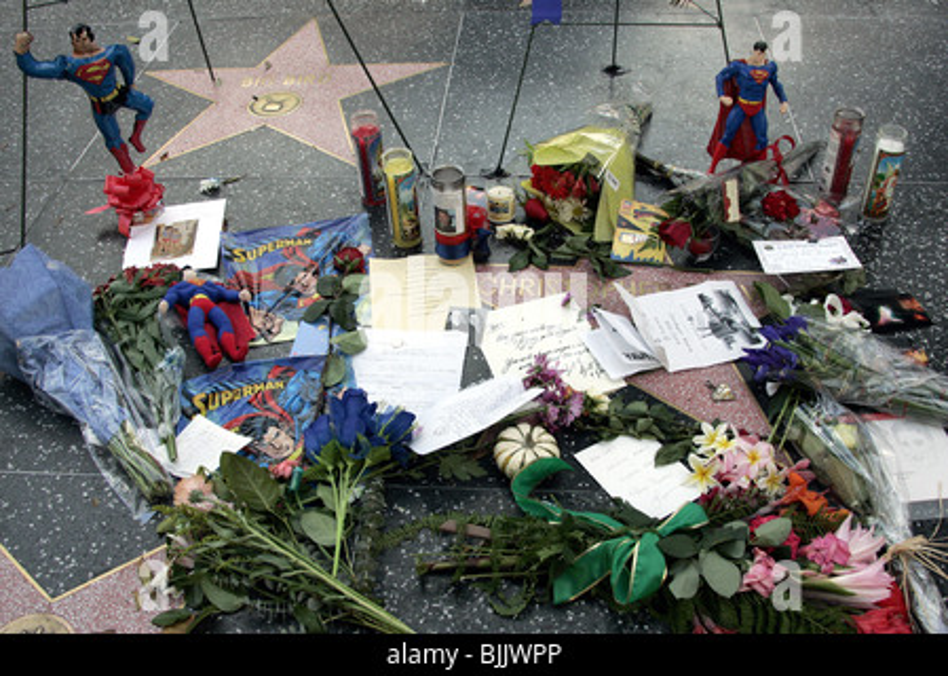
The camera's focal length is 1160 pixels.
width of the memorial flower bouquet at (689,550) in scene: 0.9ft
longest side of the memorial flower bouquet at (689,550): 2.0ft
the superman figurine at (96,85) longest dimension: 1.0ft
